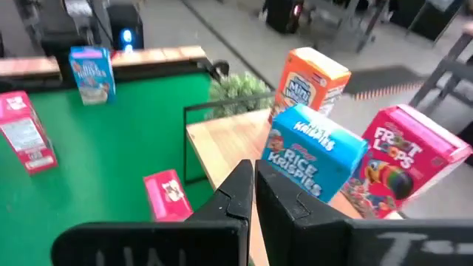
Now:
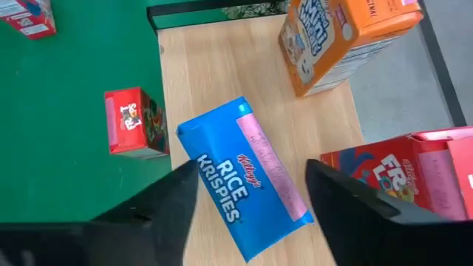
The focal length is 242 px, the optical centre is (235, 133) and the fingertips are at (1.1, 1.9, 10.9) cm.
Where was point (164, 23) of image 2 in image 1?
[192, 118]
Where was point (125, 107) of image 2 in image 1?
[166, 184]
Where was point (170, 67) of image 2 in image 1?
[203, 146]
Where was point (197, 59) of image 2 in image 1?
[221, 139]
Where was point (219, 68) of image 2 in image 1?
[238, 142]
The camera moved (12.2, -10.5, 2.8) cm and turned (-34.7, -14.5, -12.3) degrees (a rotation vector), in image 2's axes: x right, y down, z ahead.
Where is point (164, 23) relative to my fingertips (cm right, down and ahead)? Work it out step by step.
In image 1: (192, 118)
Lens distortion: small
With the camera's turn undone = (192, 118) rotated by (34.7, 14.5, 12.3) degrees = (277, -61)
Disparity in x = 277 - 164 = 113 px
Pixels from centre = 277 - 235 = 42 px
Depth = (focal length × move right - pixels from centre × move ahead) / disparity = (242 × 12.2 - 42 × 2.8) / 113 = (2952.4 - 117.6) / 113 = 2834.8 / 113 = 25.1 cm
Right of the camera = (x - centre x) × depth / focal length = (164 - 235) × 25.1 / 242 = -7.4 cm
Down from the camera = (y - centre y) × depth / focal length = (23 - 133) × 25.1 / 242 = -11.4 cm
From the fingertips = (right, down, depth) - fingertips = (-7.4, -11.4, 25.1) - (1.1, 1.9, 10.9) = (-8.5, -13.3, 14.2) cm
Would the fingertips close on that exact spot? no
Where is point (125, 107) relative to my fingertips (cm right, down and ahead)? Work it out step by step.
In image 1: (166, 184)
Lens distortion: small
With the camera's turn undone = (166, 184) rotated by (34.7, 14.5, 12.3) degrees = (235, 22)
Disparity in x = 235 - 125 = 110 px
Pixels from centre = 235 - 235 = 0 px
Depth = (focal length × move right - pixels from centre × move ahead) / disparity = (242 × 12.2 - 0 × 2.8) / 110 = (2952.4 - 0) / 110 = 2952.4 / 110 = 26.8 cm
Right of the camera = (x - centre x) × depth / focal length = (125 - 235) × 26.8 / 242 = -12.2 cm
Down from the camera = (y - centre y) × depth / focal length = (107 - 133) × 26.8 / 242 = -2.9 cm
From the fingertips = (right, down, depth) - fingertips = (-12.2, -2.9, 26.8) - (1.1, 1.9, 10.9) = (-13.3, -4.8, 15.9) cm
Would the fingertips close on that exact spot? no
